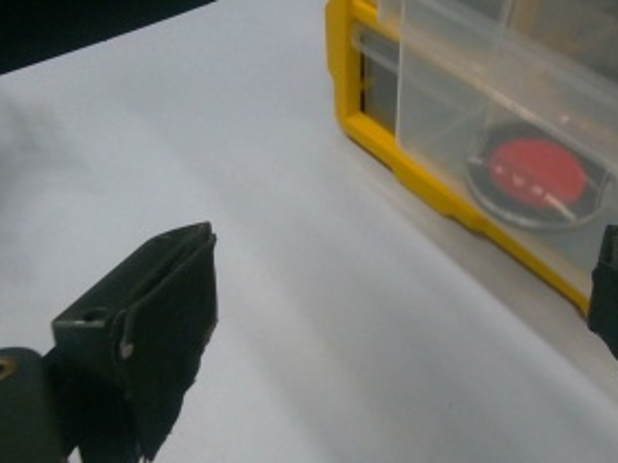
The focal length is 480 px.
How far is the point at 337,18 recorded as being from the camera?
324mm

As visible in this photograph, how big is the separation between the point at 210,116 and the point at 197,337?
374 millimetres

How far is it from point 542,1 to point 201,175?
0.902ft

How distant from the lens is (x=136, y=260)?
0.08 meters

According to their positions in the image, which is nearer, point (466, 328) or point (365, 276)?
point (466, 328)

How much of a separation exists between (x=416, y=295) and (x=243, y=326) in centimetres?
11.1

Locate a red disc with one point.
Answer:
(540, 173)

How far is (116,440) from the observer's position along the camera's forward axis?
0.07 metres

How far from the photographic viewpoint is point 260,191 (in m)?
0.37

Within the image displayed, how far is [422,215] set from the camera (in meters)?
0.34

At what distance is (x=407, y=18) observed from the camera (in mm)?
160

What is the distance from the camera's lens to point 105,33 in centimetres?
57.4

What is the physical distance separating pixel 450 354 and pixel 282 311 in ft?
0.35

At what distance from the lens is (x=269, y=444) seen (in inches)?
10.04

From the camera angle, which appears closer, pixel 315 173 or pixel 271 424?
pixel 271 424

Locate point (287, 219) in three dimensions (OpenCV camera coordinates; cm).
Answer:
(-1.5, -0.9, 35.2)

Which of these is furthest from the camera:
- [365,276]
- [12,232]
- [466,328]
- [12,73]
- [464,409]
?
[12,73]

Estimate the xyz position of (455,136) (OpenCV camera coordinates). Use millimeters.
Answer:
(61, -40, 193)
